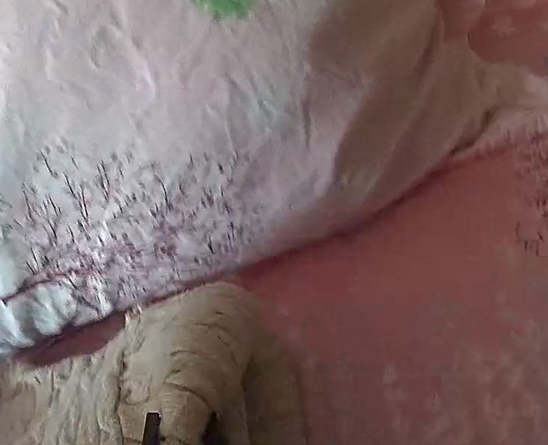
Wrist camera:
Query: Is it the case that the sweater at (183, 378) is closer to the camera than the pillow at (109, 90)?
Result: yes
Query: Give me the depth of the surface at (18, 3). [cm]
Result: approx. 13.7 centimetres
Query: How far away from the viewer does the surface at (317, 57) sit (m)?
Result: approx. 0.164 metres
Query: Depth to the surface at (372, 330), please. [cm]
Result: approx. 18.4 centimetres
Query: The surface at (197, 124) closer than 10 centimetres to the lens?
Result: no
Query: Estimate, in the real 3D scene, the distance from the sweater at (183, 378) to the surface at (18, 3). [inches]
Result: approx. 5.7 inches
